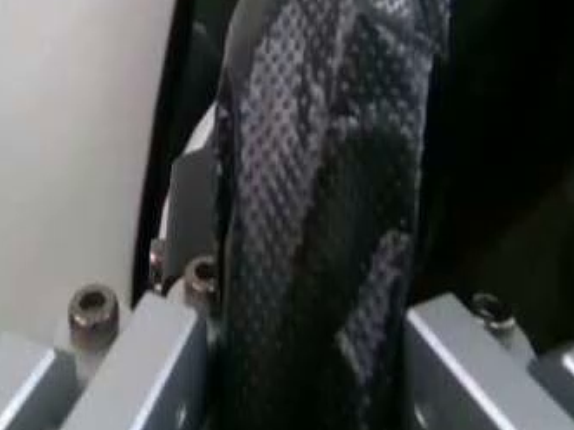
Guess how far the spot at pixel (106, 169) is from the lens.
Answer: about 372 mm
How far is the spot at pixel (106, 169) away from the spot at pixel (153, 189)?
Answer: about 34 mm
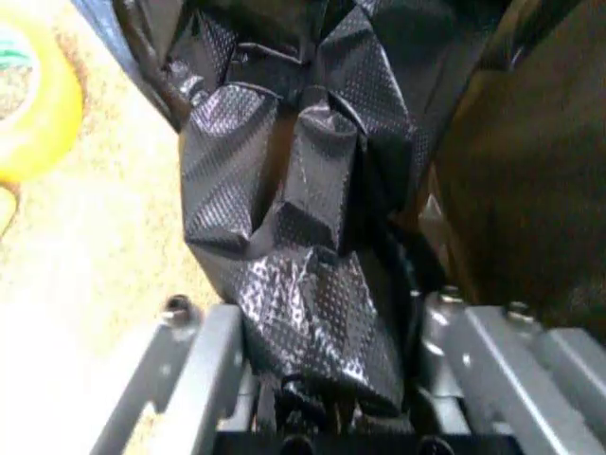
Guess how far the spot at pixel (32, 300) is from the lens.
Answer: about 279 mm
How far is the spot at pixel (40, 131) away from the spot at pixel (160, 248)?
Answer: about 133 mm
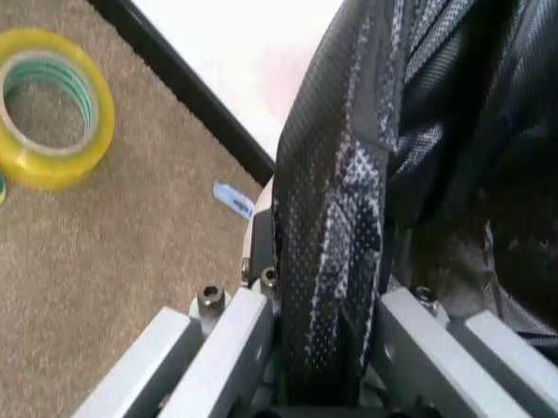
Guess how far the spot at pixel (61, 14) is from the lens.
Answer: about 358 mm
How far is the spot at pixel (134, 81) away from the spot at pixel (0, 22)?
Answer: about 140 mm
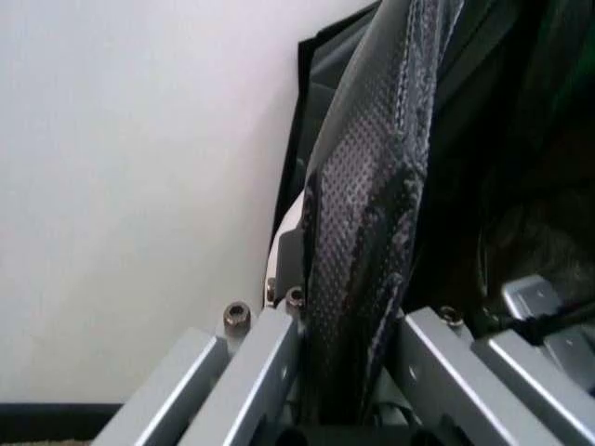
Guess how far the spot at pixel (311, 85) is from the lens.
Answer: about 311 mm
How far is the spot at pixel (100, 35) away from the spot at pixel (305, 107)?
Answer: about 203 mm
